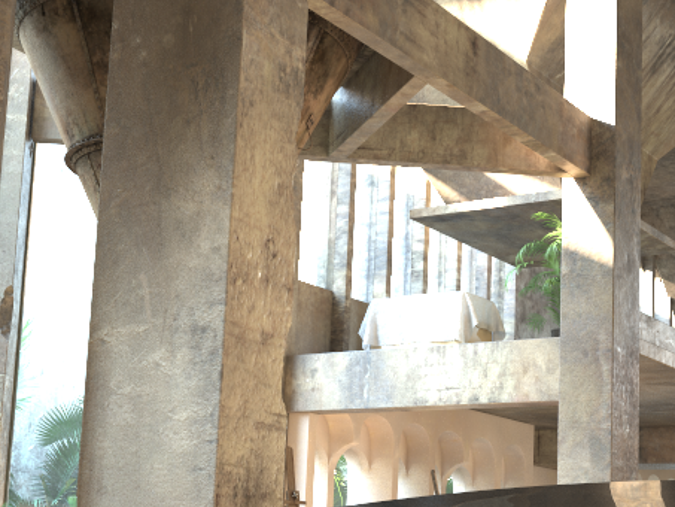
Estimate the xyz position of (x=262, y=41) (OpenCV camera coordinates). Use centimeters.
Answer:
(-44, -127, 807)

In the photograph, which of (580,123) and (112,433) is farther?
(580,123)

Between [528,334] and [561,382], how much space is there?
8528 mm

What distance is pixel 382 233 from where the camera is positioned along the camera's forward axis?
18534 mm

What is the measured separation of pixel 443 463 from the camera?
19.4 meters

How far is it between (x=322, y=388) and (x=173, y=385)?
8.46 meters

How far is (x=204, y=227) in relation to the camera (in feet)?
25.4

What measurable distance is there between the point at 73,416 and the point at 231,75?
47.4 m

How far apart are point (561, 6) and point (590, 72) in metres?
2.37

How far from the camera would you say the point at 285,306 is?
798 cm

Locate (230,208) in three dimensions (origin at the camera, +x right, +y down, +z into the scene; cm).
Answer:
(-62, -26, 767)

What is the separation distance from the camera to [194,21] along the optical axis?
321 inches

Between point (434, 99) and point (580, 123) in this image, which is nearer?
point (580, 123)

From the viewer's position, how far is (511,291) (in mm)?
21549

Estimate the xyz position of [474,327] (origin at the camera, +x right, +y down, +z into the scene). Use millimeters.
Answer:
(1690, 910, 16042)

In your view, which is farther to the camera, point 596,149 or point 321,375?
point 321,375

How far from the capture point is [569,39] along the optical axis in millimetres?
14620

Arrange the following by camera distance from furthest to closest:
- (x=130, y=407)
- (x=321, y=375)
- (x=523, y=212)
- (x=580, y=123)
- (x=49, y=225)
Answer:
(x=49, y=225), (x=523, y=212), (x=321, y=375), (x=580, y=123), (x=130, y=407)

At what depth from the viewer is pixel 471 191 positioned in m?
17.9

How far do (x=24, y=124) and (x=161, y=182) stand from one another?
614cm

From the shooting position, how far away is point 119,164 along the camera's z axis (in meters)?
8.28

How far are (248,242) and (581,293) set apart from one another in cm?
685

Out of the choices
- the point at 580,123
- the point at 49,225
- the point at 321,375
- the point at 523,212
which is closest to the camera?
the point at 580,123
